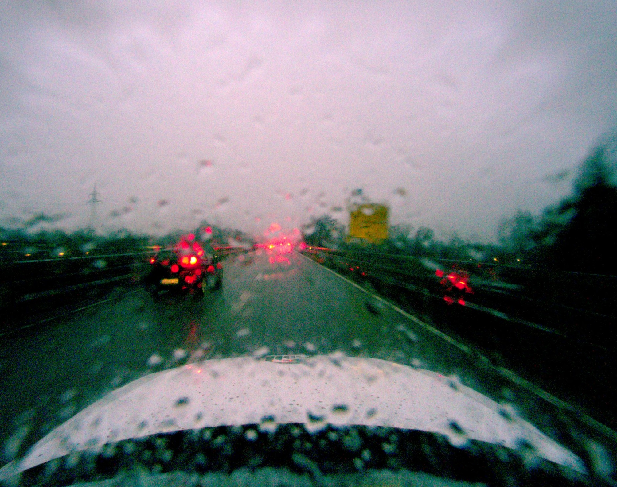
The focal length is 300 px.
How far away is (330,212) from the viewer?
771 inches

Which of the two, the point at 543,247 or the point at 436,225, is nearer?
the point at 436,225

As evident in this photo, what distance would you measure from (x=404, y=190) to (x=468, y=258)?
13599 millimetres

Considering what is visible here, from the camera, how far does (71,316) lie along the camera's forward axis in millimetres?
5938

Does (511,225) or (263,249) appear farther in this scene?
(263,249)

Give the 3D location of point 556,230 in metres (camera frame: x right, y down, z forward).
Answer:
(18.46, -0.98, 23.82)

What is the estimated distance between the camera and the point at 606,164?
36808mm

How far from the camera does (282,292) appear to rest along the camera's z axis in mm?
9205

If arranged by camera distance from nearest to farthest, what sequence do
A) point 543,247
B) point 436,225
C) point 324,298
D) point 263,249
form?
1. point 324,298
2. point 436,225
3. point 543,247
4. point 263,249

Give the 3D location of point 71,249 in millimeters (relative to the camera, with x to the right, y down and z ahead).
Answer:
(-15067, 335, 17783)

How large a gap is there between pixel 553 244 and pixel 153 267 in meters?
27.8

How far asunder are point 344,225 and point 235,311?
13577 mm

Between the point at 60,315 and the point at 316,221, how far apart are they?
15090mm

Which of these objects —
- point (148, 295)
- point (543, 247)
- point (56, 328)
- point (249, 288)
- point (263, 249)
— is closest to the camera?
point (56, 328)

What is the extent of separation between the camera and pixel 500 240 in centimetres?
2547

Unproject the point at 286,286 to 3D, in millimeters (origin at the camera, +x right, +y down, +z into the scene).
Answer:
(-811, 1476, 10455)

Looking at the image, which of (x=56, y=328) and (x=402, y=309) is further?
(x=402, y=309)

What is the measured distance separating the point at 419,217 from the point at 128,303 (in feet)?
54.5

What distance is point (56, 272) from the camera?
25.8 feet

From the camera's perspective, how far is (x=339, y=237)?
19.5 m

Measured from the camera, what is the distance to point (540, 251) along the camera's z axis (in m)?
24.2

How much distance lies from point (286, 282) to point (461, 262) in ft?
21.4

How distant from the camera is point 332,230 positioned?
19535 millimetres
